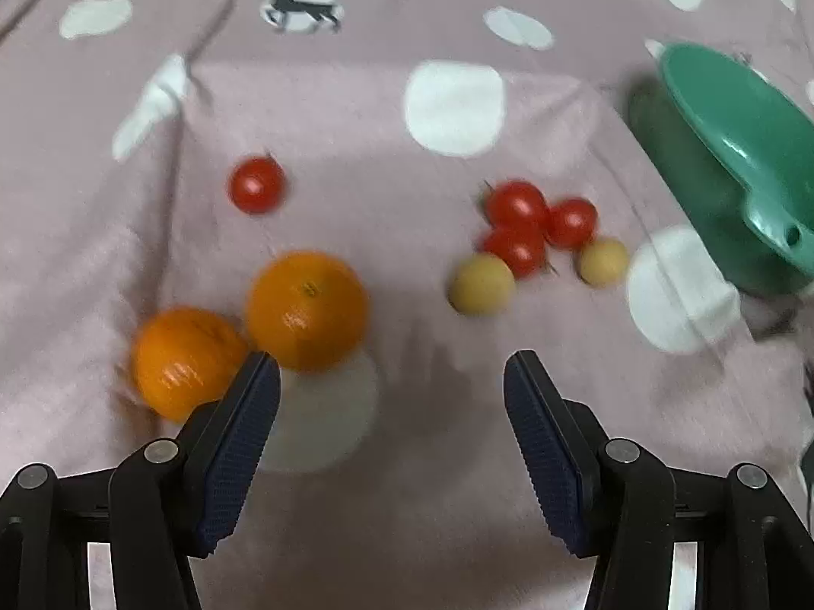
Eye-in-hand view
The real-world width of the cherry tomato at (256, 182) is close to 1 inch.
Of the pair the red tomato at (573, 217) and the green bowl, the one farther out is the green bowl.
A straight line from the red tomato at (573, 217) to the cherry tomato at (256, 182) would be 6 inches long.
